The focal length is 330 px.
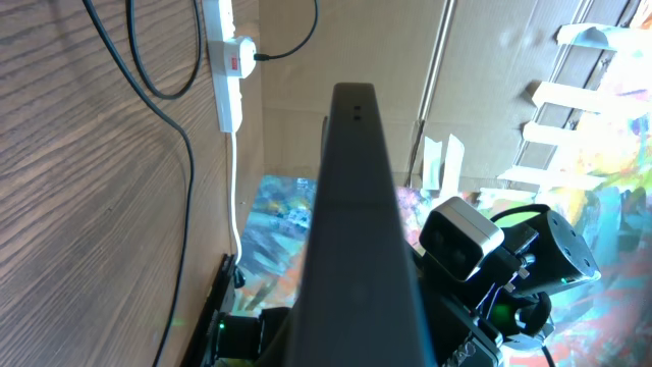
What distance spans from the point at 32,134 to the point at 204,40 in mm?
301

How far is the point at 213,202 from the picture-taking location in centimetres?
53.7

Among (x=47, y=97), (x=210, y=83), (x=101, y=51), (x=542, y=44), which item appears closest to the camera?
(x=47, y=97)

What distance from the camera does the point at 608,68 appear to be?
0.819m

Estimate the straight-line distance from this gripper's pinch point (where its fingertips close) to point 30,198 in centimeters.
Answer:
20.6

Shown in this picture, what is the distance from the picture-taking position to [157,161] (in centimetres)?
34.5

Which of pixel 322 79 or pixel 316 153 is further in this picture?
pixel 316 153

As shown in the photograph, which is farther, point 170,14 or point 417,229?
point 417,229

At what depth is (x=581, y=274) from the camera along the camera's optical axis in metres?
0.245

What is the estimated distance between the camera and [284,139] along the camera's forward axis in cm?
95.2

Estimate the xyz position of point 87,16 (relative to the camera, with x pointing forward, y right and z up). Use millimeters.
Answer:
(231, -169, 118)

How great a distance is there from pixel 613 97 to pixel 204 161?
3.347 ft

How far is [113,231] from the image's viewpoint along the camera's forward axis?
0.280 meters

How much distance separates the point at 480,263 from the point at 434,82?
73.3cm

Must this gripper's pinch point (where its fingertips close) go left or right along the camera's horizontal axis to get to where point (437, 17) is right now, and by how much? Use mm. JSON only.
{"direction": "right", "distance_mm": 259}

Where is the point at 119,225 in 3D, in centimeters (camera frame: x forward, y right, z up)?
(28.9, -18.2, -3.7)

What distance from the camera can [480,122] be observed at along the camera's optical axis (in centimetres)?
90.6

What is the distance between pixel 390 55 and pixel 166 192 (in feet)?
2.120

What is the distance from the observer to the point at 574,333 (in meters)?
1.434

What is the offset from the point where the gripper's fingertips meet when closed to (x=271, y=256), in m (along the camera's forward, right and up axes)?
(1.103, -0.199, -0.227)

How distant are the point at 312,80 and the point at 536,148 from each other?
0.668 metres

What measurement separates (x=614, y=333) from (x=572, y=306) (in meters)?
0.282

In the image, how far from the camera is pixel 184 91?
0.398m

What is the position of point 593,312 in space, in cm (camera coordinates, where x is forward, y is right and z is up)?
(134.4, 109.4, -52.7)

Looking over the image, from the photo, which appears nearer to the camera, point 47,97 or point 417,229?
point 47,97

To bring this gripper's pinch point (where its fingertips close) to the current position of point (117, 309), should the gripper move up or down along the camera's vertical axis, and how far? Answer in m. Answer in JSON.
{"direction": "down", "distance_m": 0.079}

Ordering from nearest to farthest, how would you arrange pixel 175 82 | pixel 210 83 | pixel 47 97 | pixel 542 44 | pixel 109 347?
pixel 47 97, pixel 109 347, pixel 175 82, pixel 210 83, pixel 542 44
